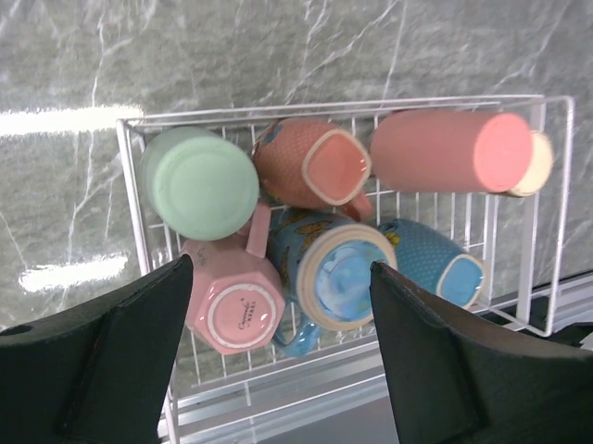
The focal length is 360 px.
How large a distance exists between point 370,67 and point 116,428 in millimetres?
418

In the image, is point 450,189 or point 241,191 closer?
point 241,191

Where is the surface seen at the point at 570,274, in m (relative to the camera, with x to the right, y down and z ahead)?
(0.460, 0.084, 0.600)

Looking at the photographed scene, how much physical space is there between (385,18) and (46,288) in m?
0.457

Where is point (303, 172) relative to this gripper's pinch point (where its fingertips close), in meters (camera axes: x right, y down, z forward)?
(0.012, -0.054, 0.103)

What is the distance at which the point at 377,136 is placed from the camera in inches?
14.48

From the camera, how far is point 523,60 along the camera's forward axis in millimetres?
485

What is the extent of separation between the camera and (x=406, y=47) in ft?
1.390

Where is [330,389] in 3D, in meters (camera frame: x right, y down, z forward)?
(0.044, 0.209, 0.456)

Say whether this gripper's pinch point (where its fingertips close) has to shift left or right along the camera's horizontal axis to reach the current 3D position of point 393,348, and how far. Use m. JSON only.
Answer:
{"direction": "right", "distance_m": 0.037}

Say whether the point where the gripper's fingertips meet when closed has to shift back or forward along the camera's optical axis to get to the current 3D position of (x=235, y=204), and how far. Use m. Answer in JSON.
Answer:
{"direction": "forward", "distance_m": 0.065}

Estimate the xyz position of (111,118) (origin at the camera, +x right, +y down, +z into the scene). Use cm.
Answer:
(-17.1, -9.9, 33.6)

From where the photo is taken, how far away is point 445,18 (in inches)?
17.08

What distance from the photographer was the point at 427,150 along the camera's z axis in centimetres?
30.4

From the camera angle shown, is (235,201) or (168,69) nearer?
(235,201)

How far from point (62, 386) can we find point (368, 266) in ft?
0.735

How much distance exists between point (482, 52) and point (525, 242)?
249mm

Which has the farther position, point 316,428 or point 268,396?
point 316,428

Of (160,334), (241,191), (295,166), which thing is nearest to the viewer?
(160,334)

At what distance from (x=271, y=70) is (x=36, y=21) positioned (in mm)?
207

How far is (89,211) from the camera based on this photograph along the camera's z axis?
13.55 inches

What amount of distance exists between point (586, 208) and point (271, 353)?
0.555 metres

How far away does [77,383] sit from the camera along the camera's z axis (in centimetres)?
7.3

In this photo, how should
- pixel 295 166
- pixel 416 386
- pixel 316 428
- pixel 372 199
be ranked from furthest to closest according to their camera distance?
pixel 316 428, pixel 372 199, pixel 295 166, pixel 416 386

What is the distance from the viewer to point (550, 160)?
0.354 m

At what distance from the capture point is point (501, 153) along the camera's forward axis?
0.897 ft

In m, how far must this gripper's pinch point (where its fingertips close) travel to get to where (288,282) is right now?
0.131
